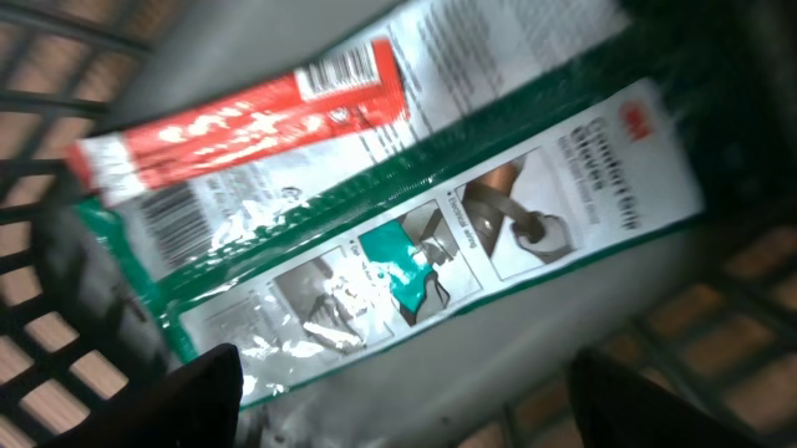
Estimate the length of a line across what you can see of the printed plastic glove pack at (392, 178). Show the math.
Actual size ≈ 29.5 cm
Endpoints: (131, 284), (743, 37)
Apparent size = sqrt((743 - 131)^2 + (284 - 37)^2) = 660 px
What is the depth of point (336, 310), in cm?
19.5
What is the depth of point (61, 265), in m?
0.214
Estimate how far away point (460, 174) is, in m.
0.174
